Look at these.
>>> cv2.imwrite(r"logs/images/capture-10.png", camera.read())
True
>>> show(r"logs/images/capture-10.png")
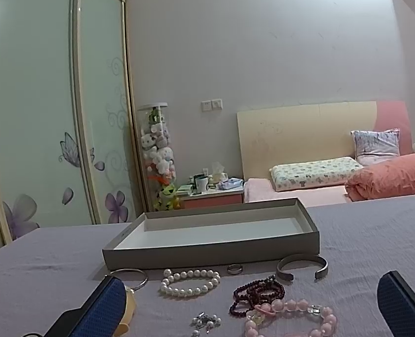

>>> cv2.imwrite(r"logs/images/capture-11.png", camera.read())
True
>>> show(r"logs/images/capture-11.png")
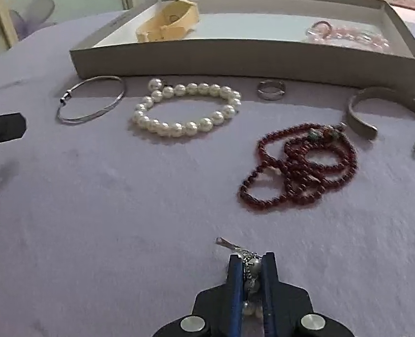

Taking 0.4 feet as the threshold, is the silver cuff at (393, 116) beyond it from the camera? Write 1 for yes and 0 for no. 1
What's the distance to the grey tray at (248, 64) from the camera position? The picture puts the grey tray at (248, 64) at a depth of 0.7 feet.
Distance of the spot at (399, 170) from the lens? From where the picture was taken, the spot at (399, 170) is about 0.5 feet away.
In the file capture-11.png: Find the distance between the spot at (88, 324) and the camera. Seen from the camera, the spot at (88, 324) lies at a depth of 0.4 feet.
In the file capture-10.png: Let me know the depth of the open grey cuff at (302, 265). The camera sees the open grey cuff at (302, 265) at a depth of 1.2 feet.
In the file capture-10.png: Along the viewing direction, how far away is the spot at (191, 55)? From the lens, the spot at (191, 55) is about 8.0 feet away.
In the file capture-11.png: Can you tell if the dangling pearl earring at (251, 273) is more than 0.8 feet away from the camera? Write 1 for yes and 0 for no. 0
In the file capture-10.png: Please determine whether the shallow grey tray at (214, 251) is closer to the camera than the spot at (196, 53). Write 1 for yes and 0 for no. 1
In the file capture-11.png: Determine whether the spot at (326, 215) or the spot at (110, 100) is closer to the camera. Of the spot at (326, 215) and the spot at (110, 100), the lower depth value goes to the spot at (326, 215).
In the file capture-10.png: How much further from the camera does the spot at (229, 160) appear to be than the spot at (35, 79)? Relative to the camera, the spot at (229, 160) is deeper than the spot at (35, 79) by 3.8 feet.
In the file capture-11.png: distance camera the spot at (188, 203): The camera depth at the spot at (188, 203) is 0.5 feet.
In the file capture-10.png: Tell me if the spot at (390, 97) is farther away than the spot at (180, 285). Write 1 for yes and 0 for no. 1
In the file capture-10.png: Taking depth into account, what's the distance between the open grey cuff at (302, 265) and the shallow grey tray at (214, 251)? A straight line from the open grey cuff at (302, 265) to the shallow grey tray at (214, 251) would be 0.4 feet long.
